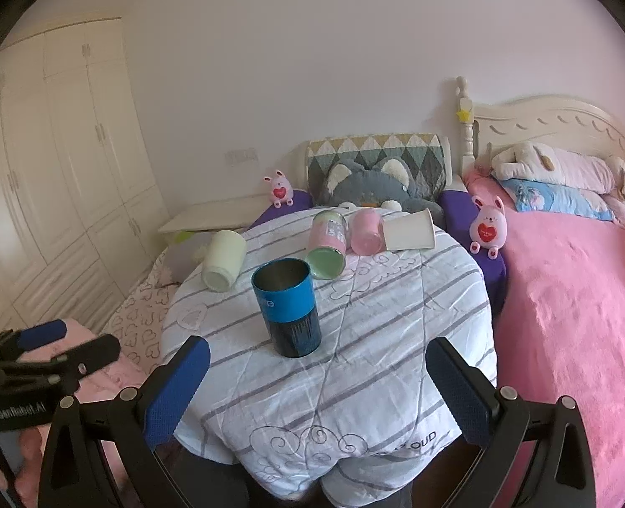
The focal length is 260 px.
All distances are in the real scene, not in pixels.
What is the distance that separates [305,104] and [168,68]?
3.712 feet

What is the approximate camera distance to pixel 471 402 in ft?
0.205

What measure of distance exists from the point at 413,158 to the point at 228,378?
3.721ft

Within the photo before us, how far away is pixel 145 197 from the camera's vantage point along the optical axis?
1.795 metres

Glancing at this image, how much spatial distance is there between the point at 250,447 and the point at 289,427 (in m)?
0.058

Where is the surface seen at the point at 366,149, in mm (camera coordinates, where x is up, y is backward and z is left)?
(501, -1149, -255)

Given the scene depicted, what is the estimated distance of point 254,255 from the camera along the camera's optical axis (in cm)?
54.0

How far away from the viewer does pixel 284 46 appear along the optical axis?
42.51 inches

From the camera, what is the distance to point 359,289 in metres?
0.392

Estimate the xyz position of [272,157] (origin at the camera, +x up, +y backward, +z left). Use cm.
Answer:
(59.3, -150.2, 24.7)

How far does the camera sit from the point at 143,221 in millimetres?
1799

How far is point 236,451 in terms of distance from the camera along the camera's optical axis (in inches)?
9.21

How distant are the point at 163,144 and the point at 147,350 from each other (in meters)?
1.564

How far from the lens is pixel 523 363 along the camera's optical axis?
406 millimetres

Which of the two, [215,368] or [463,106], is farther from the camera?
[463,106]

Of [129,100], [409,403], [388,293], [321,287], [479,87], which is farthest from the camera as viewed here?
[129,100]

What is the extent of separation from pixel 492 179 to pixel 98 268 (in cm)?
253.6

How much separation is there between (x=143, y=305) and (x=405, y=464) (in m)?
1.453

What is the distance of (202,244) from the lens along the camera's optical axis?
1301 mm

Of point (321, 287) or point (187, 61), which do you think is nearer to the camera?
point (321, 287)

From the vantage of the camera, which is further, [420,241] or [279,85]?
[279,85]

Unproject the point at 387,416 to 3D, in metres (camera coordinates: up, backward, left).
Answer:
(-0.162, -0.215, -0.075)

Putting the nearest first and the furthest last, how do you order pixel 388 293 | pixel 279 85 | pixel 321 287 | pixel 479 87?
pixel 388 293 → pixel 321 287 → pixel 479 87 → pixel 279 85
